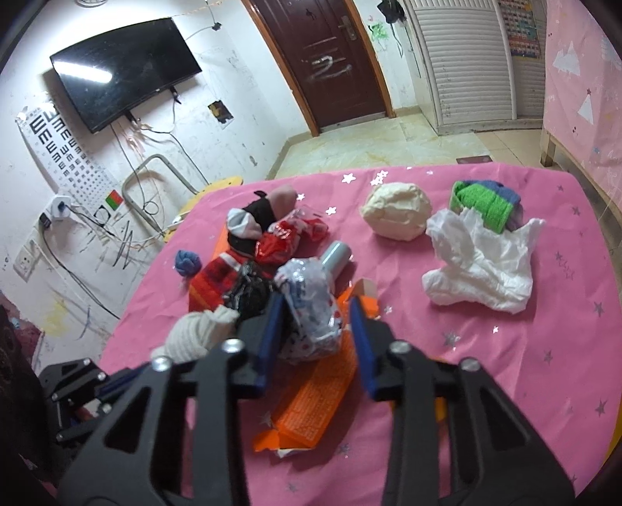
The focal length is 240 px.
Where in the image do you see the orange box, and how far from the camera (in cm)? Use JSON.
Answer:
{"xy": [315, 405], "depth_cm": 10.9}

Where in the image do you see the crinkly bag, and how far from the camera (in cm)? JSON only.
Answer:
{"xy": [311, 307], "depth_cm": 11.5}

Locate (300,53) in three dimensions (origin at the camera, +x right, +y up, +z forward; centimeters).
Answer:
(-14.0, 185.2, 175.3)

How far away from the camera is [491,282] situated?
0.111m

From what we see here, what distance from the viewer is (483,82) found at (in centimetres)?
112.7

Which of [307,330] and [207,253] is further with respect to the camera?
[207,253]

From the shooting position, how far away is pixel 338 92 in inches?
80.31

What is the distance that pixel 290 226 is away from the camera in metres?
0.191

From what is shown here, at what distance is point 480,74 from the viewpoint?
3.550ft

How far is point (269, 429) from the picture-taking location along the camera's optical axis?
121 mm

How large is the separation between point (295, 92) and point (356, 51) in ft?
2.446

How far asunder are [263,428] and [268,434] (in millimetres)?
20

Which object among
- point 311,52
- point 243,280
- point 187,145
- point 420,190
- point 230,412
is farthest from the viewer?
point 311,52

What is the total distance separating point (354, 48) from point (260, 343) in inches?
96.85

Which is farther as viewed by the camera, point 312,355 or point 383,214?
point 383,214

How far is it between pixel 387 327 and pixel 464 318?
0.073 m

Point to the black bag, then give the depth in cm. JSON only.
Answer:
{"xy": [248, 292], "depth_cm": 13.8}

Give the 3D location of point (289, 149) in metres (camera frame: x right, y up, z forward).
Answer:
(-0.279, 1.038, 2.439)

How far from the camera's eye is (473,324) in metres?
0.120

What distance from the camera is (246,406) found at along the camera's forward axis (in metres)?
0.137
